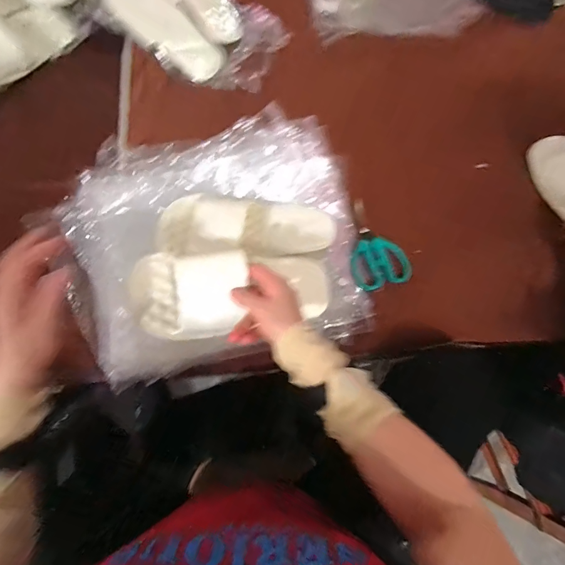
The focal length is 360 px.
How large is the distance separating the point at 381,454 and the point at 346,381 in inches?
2.98

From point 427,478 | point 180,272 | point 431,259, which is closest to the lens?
point 427,478

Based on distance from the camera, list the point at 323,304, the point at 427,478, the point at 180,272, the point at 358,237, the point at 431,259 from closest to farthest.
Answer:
the point at 427,478 → the point at 180,272 → the point at 323,304 → the point at 358,237 → the point at 431,259

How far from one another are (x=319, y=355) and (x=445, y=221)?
0.446m

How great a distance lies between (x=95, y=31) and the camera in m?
0.678

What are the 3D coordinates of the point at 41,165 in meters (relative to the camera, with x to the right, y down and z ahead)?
(-0.495, -0.239, 0.744)

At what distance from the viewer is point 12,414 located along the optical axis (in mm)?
333

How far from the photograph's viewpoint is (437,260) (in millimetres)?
676

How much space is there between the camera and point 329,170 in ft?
1.906

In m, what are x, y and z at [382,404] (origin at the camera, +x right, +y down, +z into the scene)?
(0.099, 0.121, 0.359)

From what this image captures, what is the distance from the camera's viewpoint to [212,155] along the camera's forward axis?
590 mm

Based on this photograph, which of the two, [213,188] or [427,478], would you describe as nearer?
[427,478]

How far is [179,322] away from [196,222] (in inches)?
6.89

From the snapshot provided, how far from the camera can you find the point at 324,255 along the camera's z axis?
57.1cm

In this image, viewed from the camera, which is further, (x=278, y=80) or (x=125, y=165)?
(x=278, y=80)

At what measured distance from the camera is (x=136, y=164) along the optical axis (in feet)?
1.937

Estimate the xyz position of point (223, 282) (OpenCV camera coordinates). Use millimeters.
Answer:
(-75, 0, 460)

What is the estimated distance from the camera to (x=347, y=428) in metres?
0.364

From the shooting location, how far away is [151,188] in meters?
0.582

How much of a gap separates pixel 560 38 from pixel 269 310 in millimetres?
882

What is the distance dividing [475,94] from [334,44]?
291 millimetres

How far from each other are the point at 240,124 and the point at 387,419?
1.582 feet

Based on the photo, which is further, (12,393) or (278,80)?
(278,80)
